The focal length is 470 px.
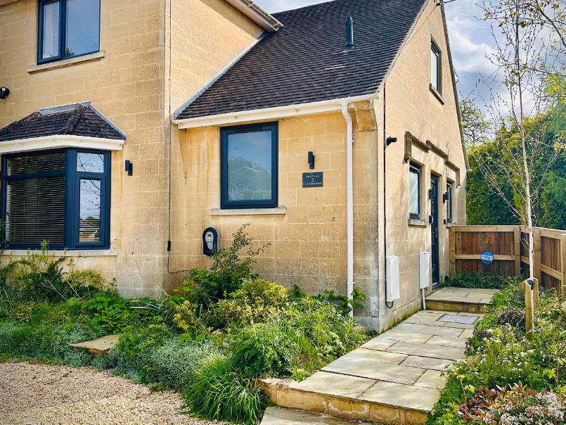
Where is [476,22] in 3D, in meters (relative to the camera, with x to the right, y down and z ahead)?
(3.12, -3.06, 7.42)

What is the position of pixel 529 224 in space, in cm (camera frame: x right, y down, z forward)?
(397, 20, 737)

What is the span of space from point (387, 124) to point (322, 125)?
1087 mm

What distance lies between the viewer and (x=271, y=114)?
775 centimetres

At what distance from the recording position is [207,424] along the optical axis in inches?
172

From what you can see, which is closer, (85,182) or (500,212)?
(85,182)

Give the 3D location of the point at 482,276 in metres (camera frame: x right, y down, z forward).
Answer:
(4.88, 1.57, 11.27)

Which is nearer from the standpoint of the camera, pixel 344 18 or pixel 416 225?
pixel 416 225

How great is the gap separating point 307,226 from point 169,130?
3.12m

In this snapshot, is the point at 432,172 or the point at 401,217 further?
the point at 432,172

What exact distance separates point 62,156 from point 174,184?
2.12m

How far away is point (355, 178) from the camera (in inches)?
280

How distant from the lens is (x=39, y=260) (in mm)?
8577

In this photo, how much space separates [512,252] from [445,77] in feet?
15.8

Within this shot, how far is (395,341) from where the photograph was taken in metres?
6.50

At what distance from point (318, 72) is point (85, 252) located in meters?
5.28

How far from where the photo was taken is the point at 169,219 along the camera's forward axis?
332 inches

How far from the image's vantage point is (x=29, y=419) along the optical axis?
15.2 ft

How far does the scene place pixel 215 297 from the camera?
7.27 metres

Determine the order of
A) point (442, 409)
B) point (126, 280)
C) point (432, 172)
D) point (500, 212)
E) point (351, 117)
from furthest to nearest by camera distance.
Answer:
point (500, 212)
point (432, 172)
point (126, 280)
point (351, 117)
point (442, 409)

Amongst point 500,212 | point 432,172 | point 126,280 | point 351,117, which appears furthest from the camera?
point 500,212

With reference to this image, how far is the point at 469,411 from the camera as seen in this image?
10.8ft

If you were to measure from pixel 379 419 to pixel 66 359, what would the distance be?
444 cm
